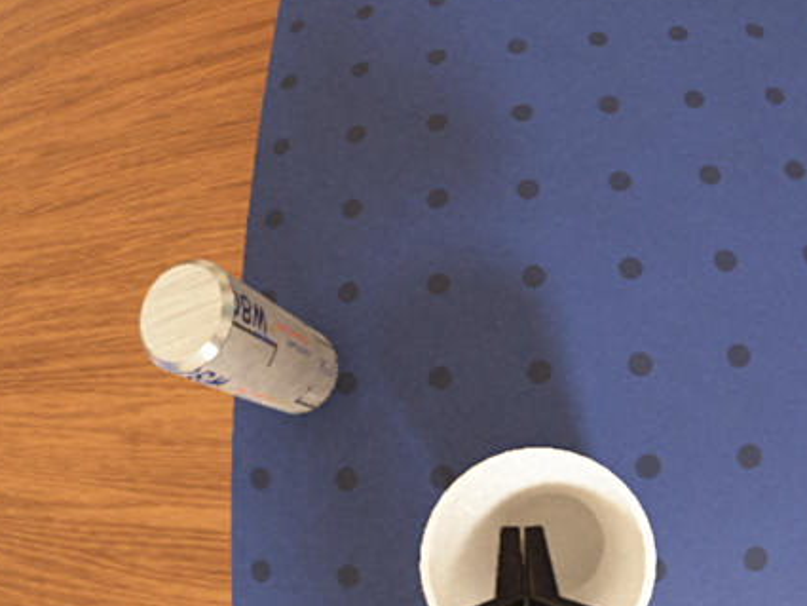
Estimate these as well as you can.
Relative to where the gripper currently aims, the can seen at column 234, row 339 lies 119 mm left and 16 mm up.
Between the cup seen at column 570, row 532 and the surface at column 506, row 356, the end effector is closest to the cup seen at column 570, row 532.
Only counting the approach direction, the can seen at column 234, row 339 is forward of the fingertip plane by 112 mm.
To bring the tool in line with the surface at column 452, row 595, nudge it left.
